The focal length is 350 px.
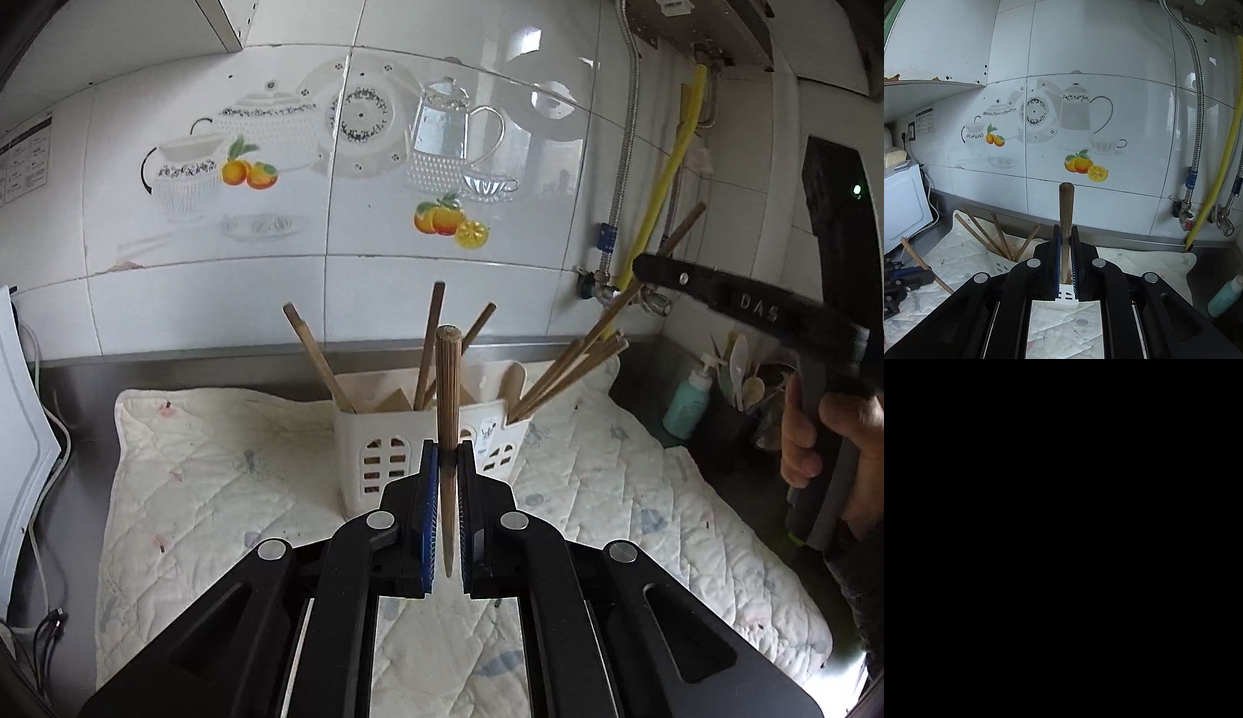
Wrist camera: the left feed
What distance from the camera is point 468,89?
0.329 meters

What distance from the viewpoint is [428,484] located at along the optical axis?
0.316 ft

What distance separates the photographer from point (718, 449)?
1.504ft

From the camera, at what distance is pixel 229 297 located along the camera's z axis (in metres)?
0.354

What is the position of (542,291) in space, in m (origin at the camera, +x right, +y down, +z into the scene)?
(0.148, -0.100, 0.502)

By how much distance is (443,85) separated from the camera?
31.8cm

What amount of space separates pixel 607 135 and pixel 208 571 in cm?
72.7

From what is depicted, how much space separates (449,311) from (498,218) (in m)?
0.138

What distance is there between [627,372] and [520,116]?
0.505m

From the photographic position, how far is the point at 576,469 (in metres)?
0.432

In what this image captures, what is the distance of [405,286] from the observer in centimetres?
42.9

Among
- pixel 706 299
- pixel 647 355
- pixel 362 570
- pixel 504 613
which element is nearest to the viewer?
pixel 362 570

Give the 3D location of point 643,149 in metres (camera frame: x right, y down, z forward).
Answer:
(0.330, -0.347, 0.437)

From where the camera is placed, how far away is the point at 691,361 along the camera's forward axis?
22.72 inches

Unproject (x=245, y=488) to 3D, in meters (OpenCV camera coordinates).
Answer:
(-0.218, 0.142, 0.326)

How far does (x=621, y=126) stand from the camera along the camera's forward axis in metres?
0.407

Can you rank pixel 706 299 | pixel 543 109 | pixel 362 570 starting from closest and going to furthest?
pixel 362 570 → pixel 706 299 → pixel 543 109

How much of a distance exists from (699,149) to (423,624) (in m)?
0.808

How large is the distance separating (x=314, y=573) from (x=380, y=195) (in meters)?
0.381

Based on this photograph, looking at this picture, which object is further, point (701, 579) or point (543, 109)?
point (543, 109)

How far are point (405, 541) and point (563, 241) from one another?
0.488 metres

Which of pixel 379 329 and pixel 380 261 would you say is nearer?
pixel 380 261

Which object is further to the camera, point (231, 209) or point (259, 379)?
point (259, 379)
